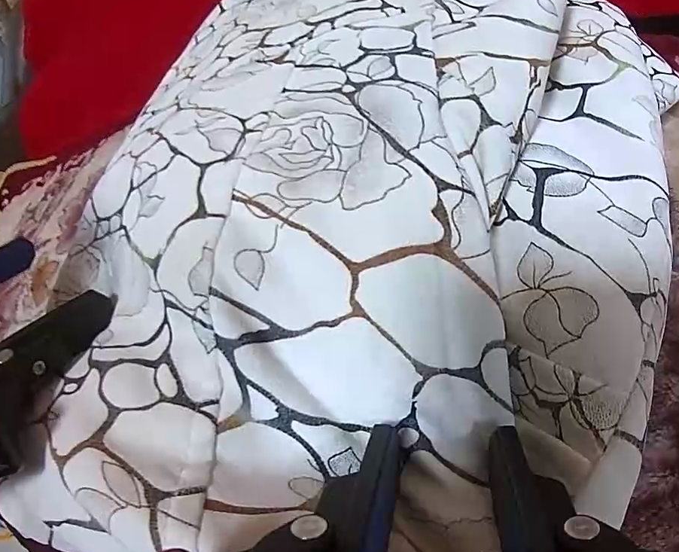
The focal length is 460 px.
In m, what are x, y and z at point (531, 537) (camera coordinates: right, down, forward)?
(0.031, 0.045, 0.065)

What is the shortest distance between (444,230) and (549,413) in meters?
0.05

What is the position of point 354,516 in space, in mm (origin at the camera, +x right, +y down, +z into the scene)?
(1, 44, 77)

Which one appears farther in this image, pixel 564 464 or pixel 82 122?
pixel 82 122

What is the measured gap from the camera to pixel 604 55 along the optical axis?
14.7 centimetres

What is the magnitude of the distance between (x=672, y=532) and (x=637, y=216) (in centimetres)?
9.9

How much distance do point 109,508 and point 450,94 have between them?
0.16m

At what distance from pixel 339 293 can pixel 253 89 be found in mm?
97

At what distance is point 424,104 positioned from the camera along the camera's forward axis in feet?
0.43

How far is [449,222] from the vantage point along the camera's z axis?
0.11m

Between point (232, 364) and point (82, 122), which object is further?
point (82, 122)

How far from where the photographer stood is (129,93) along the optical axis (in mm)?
574

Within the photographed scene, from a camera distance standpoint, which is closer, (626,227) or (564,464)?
(564,464)

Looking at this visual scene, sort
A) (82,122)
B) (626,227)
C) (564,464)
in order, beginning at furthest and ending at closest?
(82,122)
(626,227)
(564,464)

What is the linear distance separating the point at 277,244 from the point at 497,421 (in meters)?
0.07

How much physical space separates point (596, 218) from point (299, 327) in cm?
8.8

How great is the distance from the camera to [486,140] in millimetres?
127

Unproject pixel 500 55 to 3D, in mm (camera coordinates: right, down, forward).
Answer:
(51, -77, 139)

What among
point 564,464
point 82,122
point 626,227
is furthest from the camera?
point 82,122

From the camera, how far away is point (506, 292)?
11.6 cm

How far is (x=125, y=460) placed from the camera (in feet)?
0.36

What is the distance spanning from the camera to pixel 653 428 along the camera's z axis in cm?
11.9

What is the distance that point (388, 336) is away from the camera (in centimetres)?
10.4
